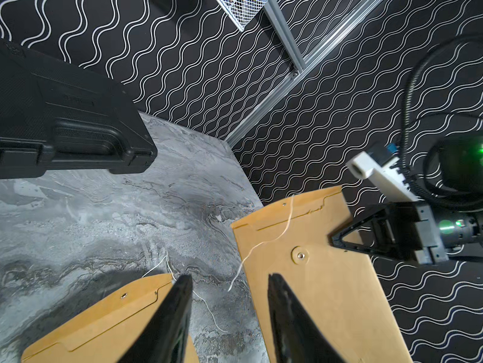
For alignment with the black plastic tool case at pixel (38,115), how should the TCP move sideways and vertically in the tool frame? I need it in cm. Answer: left: 23.3cm; up: 3.5cm
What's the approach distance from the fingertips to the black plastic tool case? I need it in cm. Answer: approx. 18.3cm
